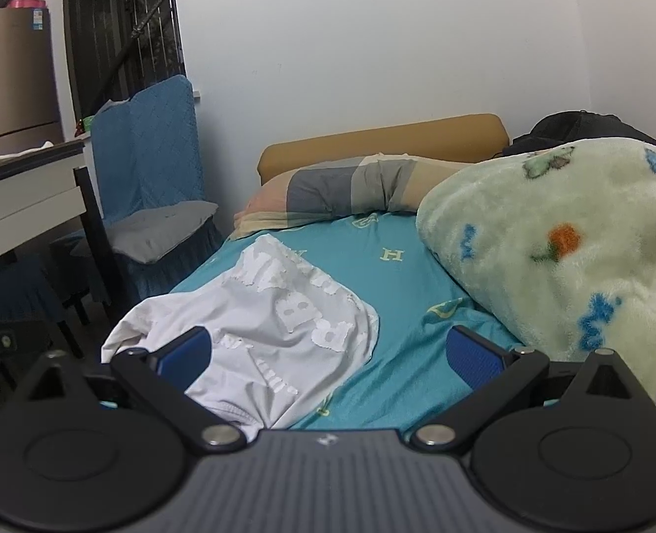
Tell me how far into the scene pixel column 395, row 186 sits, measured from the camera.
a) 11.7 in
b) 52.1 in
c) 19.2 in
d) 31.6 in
d)
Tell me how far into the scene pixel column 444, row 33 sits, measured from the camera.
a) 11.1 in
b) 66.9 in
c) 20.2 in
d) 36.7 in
d)
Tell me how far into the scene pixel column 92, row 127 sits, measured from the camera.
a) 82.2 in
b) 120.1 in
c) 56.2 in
c)
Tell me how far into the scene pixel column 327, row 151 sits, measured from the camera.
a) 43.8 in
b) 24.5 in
a)
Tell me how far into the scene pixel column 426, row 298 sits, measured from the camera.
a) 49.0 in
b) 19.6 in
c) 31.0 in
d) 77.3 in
b)
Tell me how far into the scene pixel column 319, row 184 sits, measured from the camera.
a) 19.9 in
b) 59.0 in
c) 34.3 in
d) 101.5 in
c)
